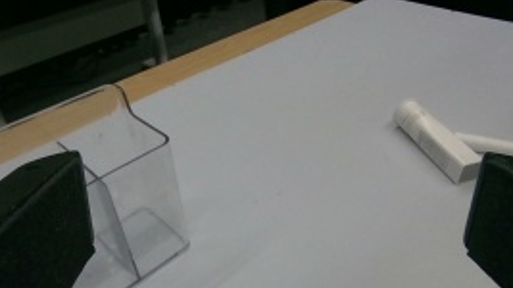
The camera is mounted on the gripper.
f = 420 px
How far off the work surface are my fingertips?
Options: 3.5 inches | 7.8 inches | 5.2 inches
5.2 inches
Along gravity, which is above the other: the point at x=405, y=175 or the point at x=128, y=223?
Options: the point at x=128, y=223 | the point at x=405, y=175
the point at x=128, y=223
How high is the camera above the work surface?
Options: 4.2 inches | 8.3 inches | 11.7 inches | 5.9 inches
8.3 inches
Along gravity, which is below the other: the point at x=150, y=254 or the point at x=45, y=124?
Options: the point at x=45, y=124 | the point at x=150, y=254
the point at x=150, y=254
